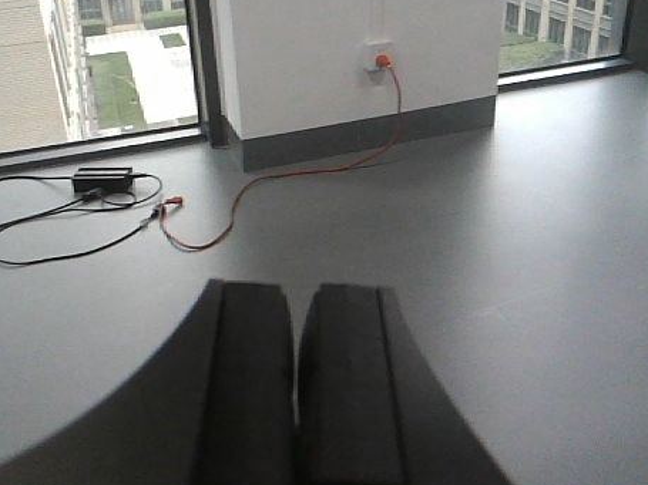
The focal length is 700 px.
### What distance separates the surface at (232,391) from the camera (cm)? Answer in a sentence.
From the viewpoint of this photo, the surface at (232,391) is 9 centimetres away.

### the surface at (584,168) further than 300 centimetres from cam
Return a boolean.
False

### The surface at (227,342) closer than 4.8 centimetres to the lens? Return a boolean.
False

### Tell me the distance from the viewpoint to the surface at (104,12). (in cm) Tell me briefly.
The scene depth at the surface at (104,12) is 208 centimetres.

### how far away is the surface at (521,148) from the camera in this shot
(in cm) Answer in a sentence.
The z-distance from the camera to the surface at (521,148) is 220 centimetres.

